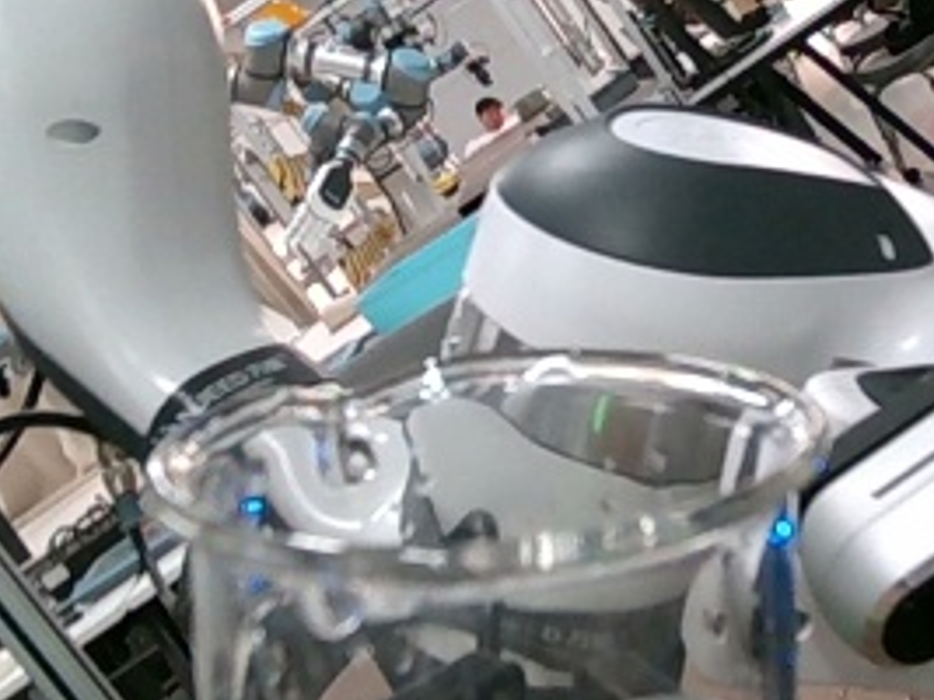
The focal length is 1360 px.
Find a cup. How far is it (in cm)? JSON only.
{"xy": [498, 624], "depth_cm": 9.1}
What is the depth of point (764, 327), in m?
0.297
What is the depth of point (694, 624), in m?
0.098
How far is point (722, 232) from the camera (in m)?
0.304
